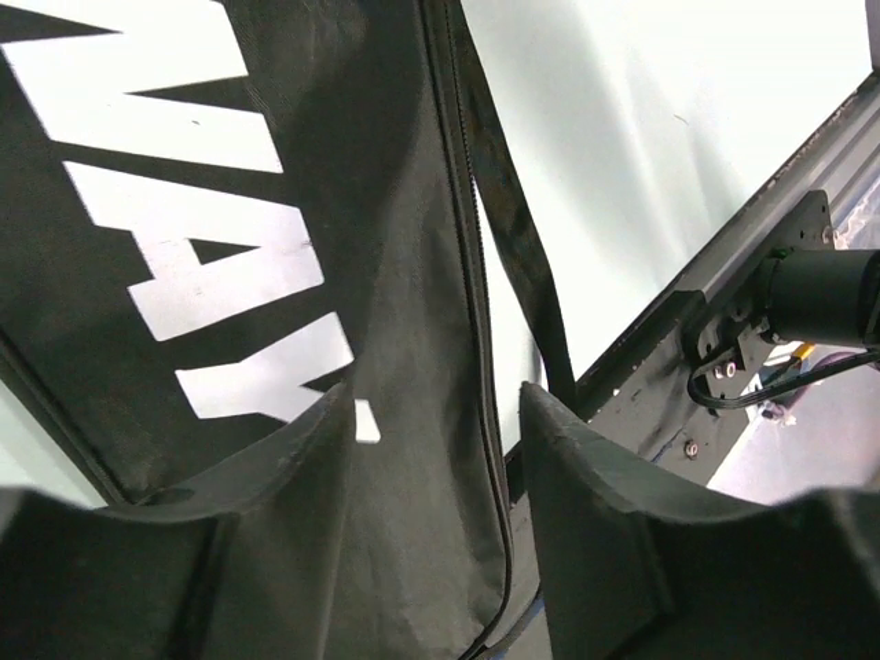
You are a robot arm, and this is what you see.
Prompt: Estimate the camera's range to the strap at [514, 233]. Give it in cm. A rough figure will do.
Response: about 25 centimetres

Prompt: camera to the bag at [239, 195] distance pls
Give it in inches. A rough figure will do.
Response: about 7 inches

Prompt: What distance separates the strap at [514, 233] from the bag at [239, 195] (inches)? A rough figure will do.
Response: about 5 inches

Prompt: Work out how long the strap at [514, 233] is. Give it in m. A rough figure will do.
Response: about 0.17 metres

